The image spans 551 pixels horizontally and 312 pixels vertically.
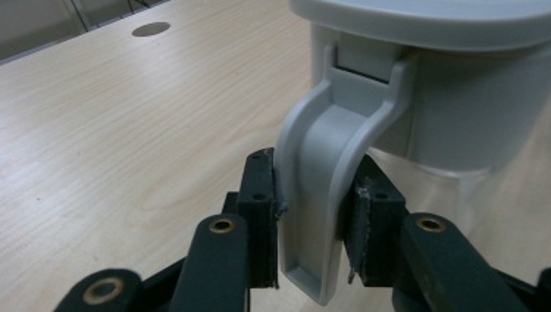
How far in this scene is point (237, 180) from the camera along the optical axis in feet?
0.644

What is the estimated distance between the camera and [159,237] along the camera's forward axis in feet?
0.562

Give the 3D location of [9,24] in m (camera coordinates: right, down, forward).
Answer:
(-1.104, -0.547, 1.328)

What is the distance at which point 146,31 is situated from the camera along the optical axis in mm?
414

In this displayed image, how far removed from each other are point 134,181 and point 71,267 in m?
0.059

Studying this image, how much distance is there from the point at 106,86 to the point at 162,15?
199mm

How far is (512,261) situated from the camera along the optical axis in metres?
0.141

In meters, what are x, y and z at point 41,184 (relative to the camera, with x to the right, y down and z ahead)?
(-0.154, 0.019, 0.212)

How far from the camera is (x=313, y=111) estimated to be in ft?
0.289

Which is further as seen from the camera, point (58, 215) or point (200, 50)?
point (200, 50)

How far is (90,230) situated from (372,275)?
16.3 cm

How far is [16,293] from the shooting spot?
0.155m

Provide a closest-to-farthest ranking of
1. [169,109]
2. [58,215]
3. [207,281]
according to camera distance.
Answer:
[207,281], [58,215], [169,109]

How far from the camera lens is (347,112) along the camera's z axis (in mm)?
88

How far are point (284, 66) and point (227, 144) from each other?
0.380 feet

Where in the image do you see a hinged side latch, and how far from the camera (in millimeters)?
(319, 196), 89 millimeters

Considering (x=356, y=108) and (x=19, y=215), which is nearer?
(x=356, y=108)

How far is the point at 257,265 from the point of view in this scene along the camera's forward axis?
0.080 m
